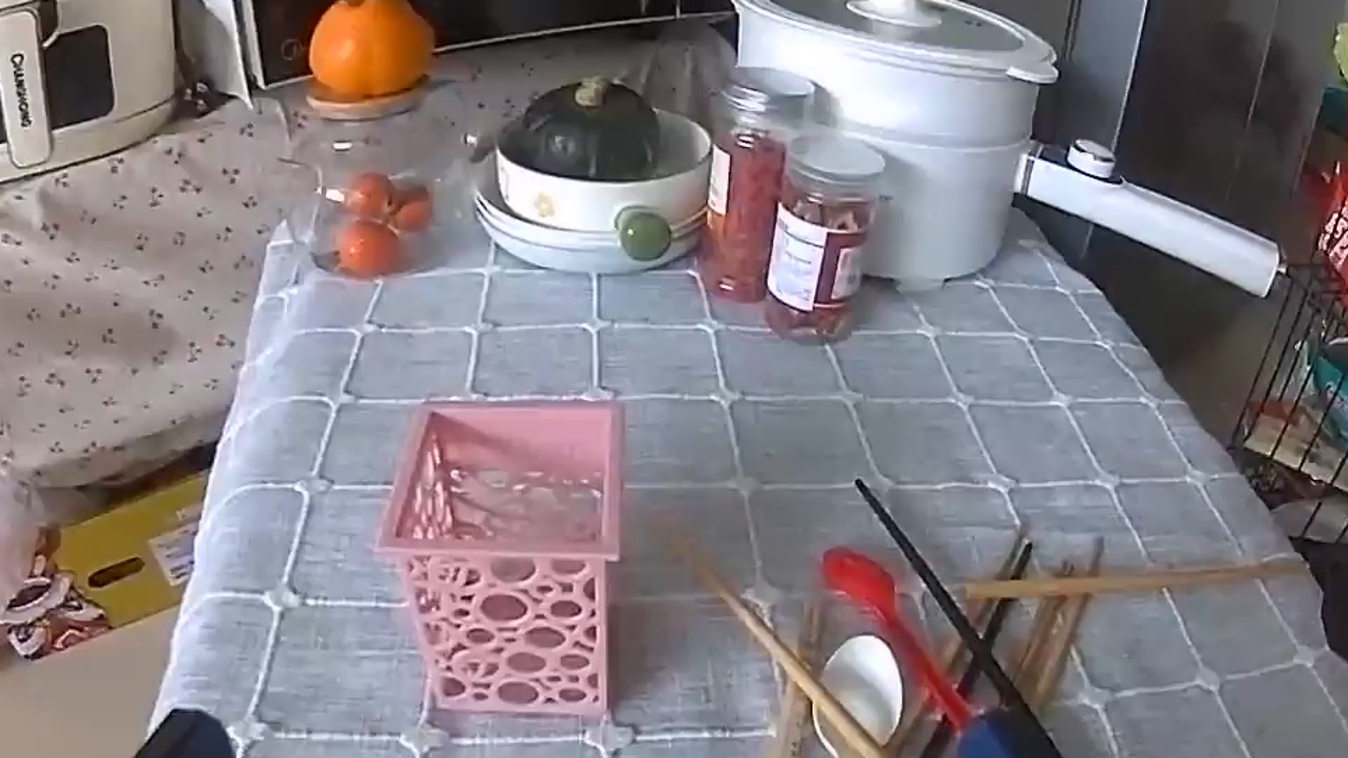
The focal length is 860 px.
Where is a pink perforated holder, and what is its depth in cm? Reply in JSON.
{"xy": [530, 609], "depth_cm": 28.4}
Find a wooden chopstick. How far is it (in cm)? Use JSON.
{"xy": [1275, 564], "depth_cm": 36.9}
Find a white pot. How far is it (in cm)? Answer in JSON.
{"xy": [926, 79], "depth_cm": 45.0}
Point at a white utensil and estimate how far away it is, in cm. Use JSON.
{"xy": [864, 671], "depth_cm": 33.1}
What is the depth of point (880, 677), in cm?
32.7
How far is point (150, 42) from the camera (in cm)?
54.9
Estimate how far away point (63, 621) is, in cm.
68.1
